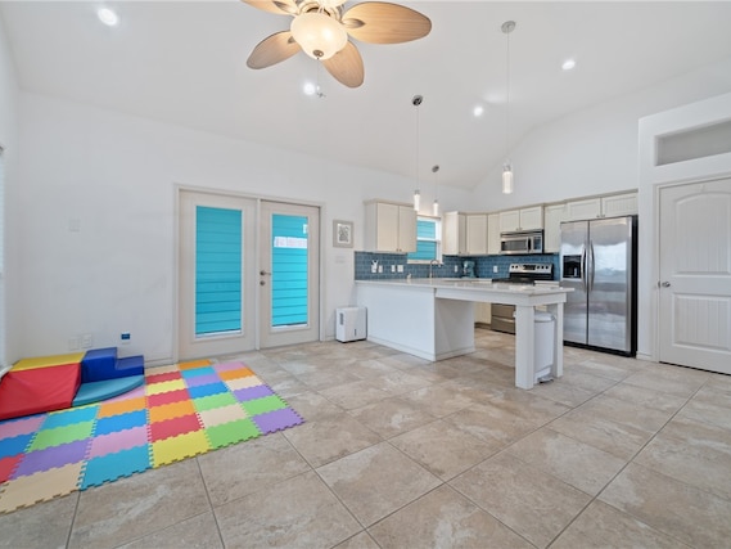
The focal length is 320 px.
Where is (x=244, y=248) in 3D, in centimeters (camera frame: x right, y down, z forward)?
(-163, -35, 444)

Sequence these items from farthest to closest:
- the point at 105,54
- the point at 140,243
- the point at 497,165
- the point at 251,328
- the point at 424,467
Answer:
the point at 497,165, the point at 251,328, the point at 140,243, the point at 105,54, the point at 424,467

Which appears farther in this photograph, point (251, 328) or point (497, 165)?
point (497, 165)

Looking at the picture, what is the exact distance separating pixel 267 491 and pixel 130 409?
1.71 m

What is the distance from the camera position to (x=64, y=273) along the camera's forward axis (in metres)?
3.39

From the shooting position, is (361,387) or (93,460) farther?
(361,387)

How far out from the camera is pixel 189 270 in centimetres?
409

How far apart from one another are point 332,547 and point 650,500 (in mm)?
1554

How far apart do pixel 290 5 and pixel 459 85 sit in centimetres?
304

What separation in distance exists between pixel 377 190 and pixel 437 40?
95.5 inches

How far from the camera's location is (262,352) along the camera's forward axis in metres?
4.37

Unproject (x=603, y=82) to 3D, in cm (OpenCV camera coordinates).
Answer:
(333, -268, 435)

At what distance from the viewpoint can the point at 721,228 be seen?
10.8ft

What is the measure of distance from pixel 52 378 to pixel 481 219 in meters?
6.40

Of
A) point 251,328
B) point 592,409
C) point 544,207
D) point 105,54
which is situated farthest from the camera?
point 544,207

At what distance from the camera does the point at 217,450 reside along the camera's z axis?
2075 millimetres

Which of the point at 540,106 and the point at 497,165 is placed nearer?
the point at 540,106

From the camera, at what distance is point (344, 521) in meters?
1.46

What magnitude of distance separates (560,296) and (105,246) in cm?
483

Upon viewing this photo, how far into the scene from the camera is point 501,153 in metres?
6.16

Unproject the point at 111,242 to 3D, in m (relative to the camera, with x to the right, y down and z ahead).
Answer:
(-2.74, -0.35, 3.60)

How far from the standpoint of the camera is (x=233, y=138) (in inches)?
169

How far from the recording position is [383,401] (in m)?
2.73
